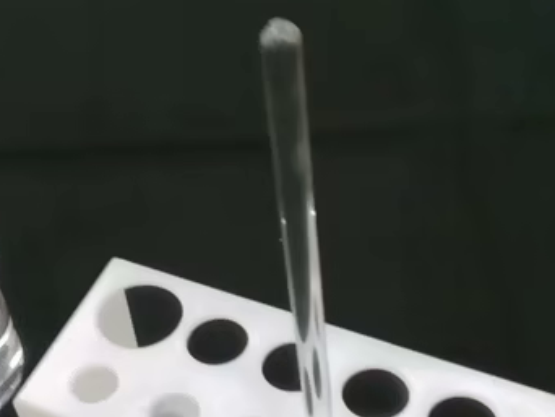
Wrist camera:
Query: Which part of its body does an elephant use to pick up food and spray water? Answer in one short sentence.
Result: An elephant uses its trunk.
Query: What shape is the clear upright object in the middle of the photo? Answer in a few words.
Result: Long, thin and rod-like
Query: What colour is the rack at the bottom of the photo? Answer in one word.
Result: White
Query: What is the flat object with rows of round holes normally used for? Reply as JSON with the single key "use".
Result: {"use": "holding test tubes upright"}
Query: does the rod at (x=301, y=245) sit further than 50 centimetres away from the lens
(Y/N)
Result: N
